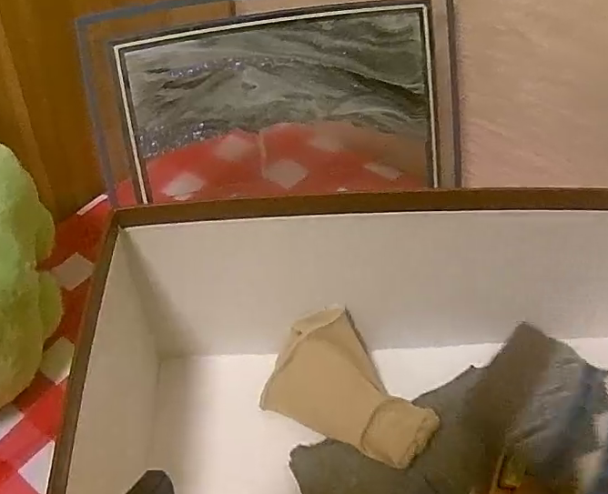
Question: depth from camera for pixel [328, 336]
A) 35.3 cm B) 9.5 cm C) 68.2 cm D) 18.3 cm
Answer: A

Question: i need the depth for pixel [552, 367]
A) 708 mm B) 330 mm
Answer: B

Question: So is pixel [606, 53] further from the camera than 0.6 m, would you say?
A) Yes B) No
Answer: B

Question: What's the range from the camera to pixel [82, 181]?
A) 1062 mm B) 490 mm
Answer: B

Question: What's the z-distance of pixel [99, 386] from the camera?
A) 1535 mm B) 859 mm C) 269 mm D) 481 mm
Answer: C

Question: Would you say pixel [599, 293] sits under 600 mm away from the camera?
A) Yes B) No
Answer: A

